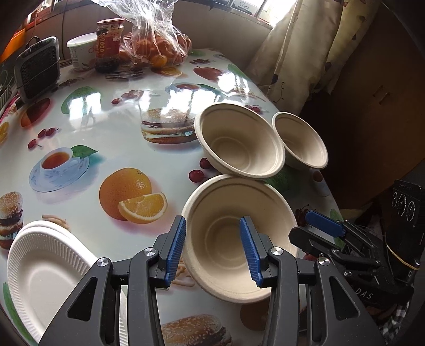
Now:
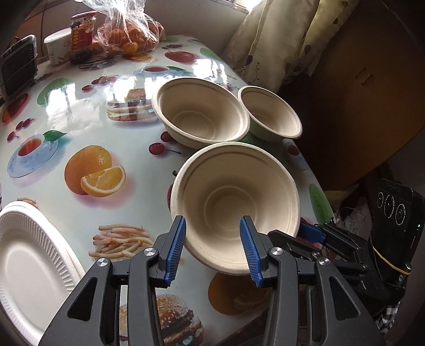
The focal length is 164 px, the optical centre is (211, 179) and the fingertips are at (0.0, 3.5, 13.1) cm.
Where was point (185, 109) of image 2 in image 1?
[223, 135]
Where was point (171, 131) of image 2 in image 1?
[211, 158]
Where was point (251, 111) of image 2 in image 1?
[282, 138]
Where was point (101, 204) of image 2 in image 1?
[141, 231]
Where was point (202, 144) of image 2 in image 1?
[237, 175]
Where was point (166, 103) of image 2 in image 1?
[206, 128]
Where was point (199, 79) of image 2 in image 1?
[238, 106]
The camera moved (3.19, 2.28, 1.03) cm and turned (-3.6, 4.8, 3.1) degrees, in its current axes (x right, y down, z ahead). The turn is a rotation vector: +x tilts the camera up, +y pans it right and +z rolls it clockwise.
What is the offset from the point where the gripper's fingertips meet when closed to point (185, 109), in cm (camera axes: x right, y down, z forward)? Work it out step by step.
Match in image 1: (223, 135)
Lens distortion: too large to triangulate
Depth by eye ≈ 23.1 cm
Right of the camera ≈ -4.0 cm
Down from the camera ≈ -10.6 cm
From the fingertips = (right, down, depth) - fingertips = (-4.0, -10.6, 23.1) - (0.0, 3.5, 13.1) = (-4.0, -14.1, 10.0) cm
If I closed now, would that point be between the fingertips? no
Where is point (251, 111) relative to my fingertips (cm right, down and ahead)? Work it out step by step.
Match in image 1: (282, 138)
Lens distortion: too large to triangulate
Depth by eye ≈ 29.5 cm
Right of the camera ≈ 7.8 cm
Down from the camera ≈ -13.2 cm
From the fingertips = (right, down, depth) - fingertips = (7.8, -13.2, 29.5) - (0.0, 3.5, 13.1) = (7.8, -16.7, 16.4) cm
If I closed now, would that point be between the fingertips? no
